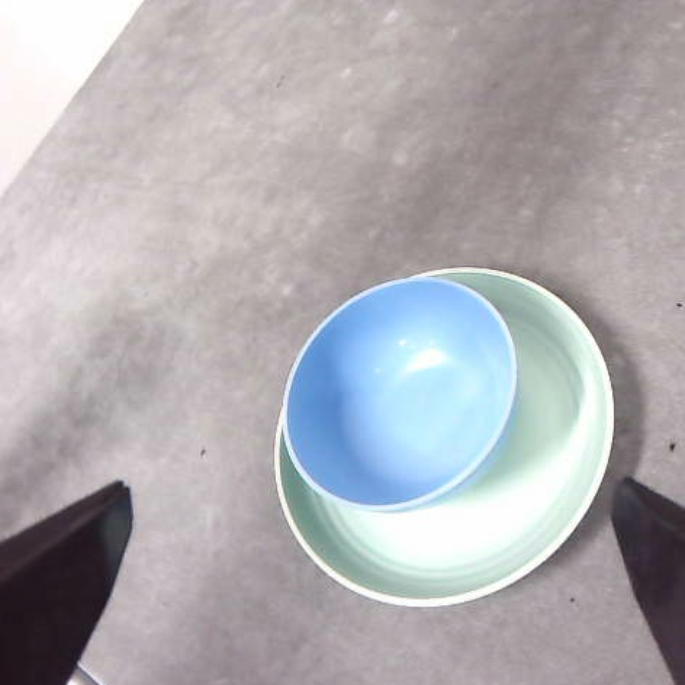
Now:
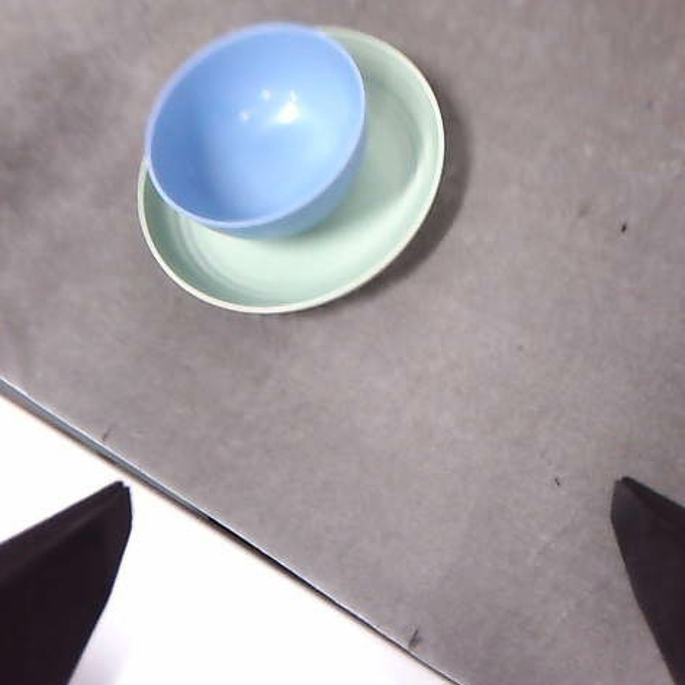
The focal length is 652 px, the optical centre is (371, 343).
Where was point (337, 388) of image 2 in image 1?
[374, 655]
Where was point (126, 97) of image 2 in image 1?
[177, 348]
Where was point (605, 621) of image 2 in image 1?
out of view
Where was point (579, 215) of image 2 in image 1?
[618, 437]
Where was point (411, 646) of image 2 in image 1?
out of view
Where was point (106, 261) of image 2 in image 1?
[154, 515]
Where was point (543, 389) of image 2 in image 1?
[603, 656]
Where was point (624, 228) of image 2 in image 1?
[671, 449]
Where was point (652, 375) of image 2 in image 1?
out of view
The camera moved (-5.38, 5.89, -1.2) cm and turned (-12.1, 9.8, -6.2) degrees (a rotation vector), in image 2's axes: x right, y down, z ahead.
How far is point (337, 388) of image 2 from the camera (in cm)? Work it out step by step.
Match in image 1: (374, 655)
Lens distortion: small
Corrected for the turn = (374, 655) rotated by (12.1, -9.8, 6.2) degrees = (240, 496)
Parallax in y = 496 - 388 = 108 px
Pixels from centre = 496 - 343 = 153 px
Depth = (focal length * move down - pixels from centre * move ahead) / parallax = (652 * 5.89 - 153 * (-1.2)) / 108 = (3840.28 - (-183.6)) / 108 = 4023.88 / 108 = 37.3 cm
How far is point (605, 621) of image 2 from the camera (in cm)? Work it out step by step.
Match in image 1: out of view, so can't triangulate
Depth: about 31.1 cm
